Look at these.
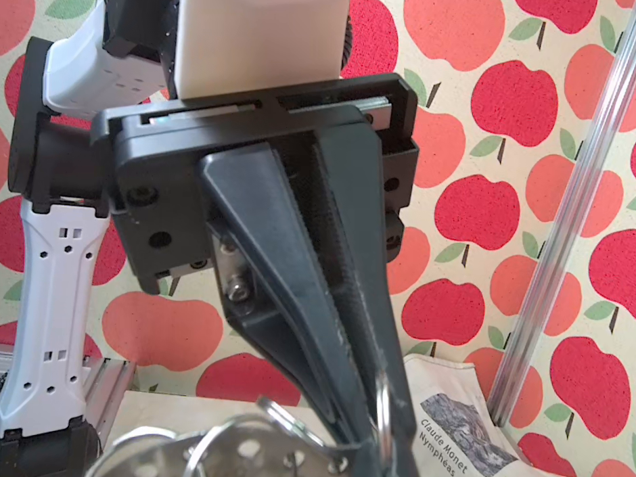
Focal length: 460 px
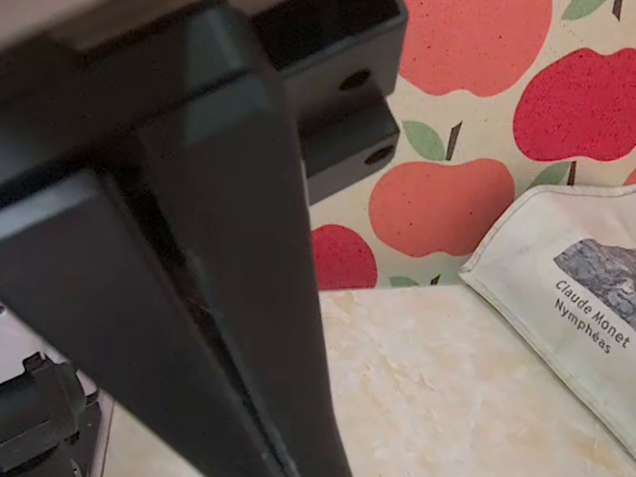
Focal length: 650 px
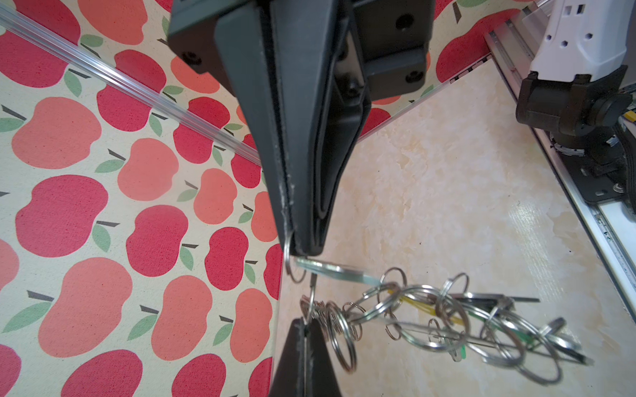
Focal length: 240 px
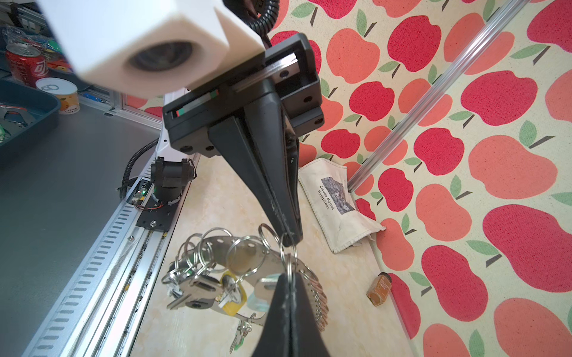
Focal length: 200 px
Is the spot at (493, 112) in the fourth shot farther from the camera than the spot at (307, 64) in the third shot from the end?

yes

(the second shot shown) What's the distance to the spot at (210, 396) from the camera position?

9.4 cm

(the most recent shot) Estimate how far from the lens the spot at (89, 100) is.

65.0 cm

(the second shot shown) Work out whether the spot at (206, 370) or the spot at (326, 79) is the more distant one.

the spot at (326, 79)

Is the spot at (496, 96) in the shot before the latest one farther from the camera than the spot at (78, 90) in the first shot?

yes

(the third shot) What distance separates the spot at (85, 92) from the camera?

61.0 cm

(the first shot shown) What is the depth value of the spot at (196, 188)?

13.6 cm

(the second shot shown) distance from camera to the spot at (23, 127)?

9.1 cm

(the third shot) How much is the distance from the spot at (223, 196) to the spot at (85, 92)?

44.7 cm

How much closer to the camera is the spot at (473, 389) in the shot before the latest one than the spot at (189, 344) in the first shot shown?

46.4 cm

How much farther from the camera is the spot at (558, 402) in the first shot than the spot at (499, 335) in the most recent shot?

35.9 cm

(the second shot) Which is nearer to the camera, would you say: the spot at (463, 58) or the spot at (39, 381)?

the spot at (39, 381)

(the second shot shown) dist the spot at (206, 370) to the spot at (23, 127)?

3.7 cm

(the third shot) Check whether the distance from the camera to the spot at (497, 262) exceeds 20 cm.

yes

